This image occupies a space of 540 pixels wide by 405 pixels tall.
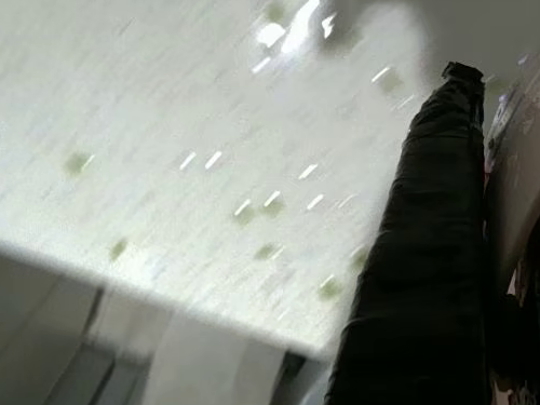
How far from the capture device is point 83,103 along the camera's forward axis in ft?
0.97

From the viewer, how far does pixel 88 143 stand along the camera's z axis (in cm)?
30.4

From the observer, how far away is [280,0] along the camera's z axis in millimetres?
274

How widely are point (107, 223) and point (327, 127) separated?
101mm

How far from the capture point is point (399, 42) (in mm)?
278

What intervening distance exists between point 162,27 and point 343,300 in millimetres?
144

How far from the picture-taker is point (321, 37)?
0.28 meters

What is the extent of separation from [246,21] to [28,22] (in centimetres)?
8.0

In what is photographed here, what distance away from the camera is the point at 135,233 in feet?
1.06

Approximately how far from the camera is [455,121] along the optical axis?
0.394 feet

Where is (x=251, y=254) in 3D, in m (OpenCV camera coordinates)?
(-0.007, 0.022, 0.325)

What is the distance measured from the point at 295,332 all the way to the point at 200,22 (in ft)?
0.49

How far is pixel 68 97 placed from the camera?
297 millimetres

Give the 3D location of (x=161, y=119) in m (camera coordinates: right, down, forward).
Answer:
(-0.041, -0.034, 0.297)

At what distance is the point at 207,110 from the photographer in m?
0.29

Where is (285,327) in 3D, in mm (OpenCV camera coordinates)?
(9, 58, 342)

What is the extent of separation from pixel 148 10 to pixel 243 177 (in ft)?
0.25
